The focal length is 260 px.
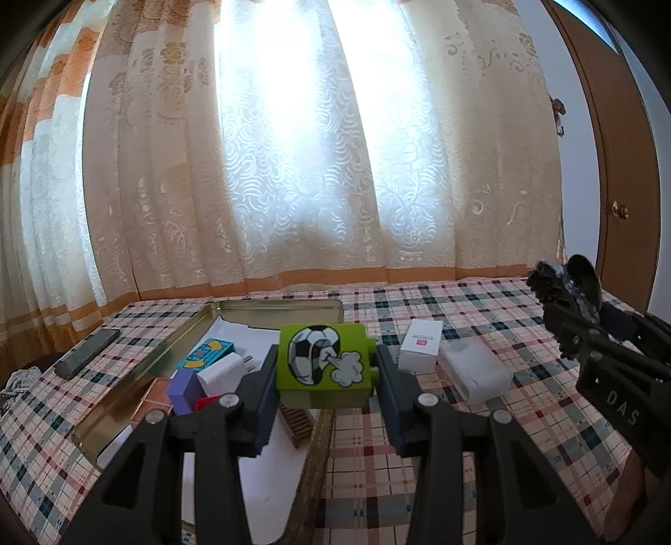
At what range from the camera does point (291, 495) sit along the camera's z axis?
0.130 meters

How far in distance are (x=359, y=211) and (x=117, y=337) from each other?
20.18 inches

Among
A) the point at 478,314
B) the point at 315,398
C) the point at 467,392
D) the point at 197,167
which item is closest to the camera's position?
the point at 315,398

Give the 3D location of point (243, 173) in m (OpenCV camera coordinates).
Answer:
(-0.152, -0.202, 0.409)

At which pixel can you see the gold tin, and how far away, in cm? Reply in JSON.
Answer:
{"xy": [268, 307], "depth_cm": 34.9}

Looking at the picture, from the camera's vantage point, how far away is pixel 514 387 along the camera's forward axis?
0.646 ft

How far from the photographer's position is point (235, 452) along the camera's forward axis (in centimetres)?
6.1

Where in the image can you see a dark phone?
[86, 352]

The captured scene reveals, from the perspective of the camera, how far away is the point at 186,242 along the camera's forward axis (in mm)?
480

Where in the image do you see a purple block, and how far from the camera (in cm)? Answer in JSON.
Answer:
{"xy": [184, 389], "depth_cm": 18.4}

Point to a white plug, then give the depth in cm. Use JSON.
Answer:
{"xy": [224, 371], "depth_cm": 21.9}

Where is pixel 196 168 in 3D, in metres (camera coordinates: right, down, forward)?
(-0.250, -0.224, 0.402)

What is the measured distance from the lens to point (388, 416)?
0.081 metres

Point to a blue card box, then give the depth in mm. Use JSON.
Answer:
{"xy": [207, 352], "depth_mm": 252}

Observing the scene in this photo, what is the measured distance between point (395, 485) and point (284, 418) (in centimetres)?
10.4

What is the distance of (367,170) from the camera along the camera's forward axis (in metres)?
0.408

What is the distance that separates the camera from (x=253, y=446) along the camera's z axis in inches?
2.49

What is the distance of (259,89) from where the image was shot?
366mm

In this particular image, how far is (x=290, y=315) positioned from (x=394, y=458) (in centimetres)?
22.8

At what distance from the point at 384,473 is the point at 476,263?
462 millimetres

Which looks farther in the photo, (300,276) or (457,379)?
(300,276)

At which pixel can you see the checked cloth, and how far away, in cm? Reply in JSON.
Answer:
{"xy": [503, 302], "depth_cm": 37.2}

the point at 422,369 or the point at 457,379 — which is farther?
the point at 422,369
